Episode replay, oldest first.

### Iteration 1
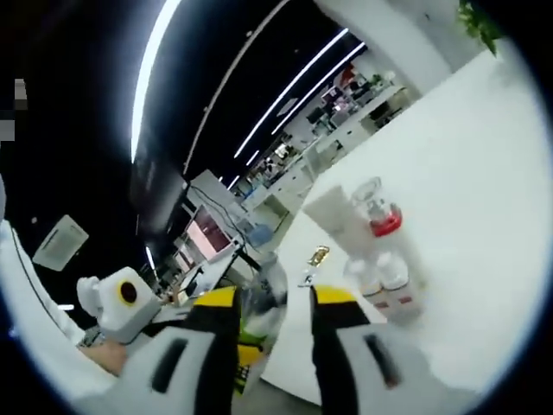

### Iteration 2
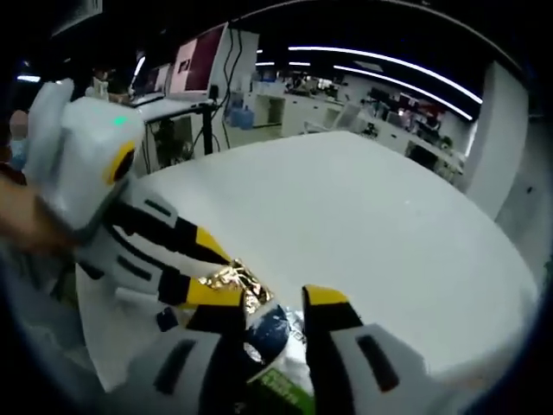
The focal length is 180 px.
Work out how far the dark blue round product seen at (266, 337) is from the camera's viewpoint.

The photo places the dark blue round product seen at (266, 337) at a depth of 13.3 centimetres.

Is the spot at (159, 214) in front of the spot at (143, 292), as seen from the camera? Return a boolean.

false

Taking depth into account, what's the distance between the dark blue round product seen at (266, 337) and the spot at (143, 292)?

In the real scene, the dark blue round product seen at (266, 337) and the spot at (143, 292) are separated by 11.1 centimetres, point to point.

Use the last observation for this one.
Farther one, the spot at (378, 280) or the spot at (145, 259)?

Between the spot at (378, 280) and the spot at (145, 259), the greater distance from the camera belongs to the spot at (378, 280).

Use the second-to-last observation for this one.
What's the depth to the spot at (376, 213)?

The spot at (376, 213) appears at a camera distance of 16.6 centimetres.

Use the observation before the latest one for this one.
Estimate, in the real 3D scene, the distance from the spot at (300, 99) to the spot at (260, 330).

Taking depth into account, the spot at (300, 99) and the spot at (260, 330) are 587.7 centimetres apart.

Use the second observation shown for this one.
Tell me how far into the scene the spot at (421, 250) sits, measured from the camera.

The distance between the camera and the spot at (421, 250) comes out to 23.4 centimetres.

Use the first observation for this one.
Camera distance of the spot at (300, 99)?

The distance from the camera to the spot at (300, 99) is 485.6 centimetres.

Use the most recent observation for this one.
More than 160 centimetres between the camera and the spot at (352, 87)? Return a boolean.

true

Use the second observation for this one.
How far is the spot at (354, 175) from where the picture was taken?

The camera sees the spot at (354, 175) at a depth of 42.4 centimetres.

